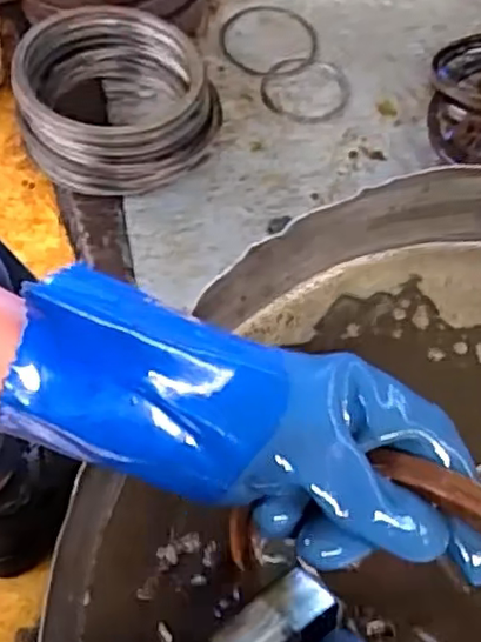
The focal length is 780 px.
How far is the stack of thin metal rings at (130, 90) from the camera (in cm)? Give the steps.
Edge pixels: (14, 104), (220, 104)
Actual span ≈ 24.8 cm
Apparent span = 220 - 14 = 206 px
Distance from the camera = focal length × actual span / apparent span = 780 × 24.8 / 206 = 93.9 cm
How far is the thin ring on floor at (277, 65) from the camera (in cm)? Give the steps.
Edge pixels: (218, 41), (318, 41)
Actual span ≈ 14.0 cm
Apparent span = 318 - 218 = 100 px
Distance from the camera = focal length × actual span / apparent span = 780 × 14.0 / 100 = 109.2 cm
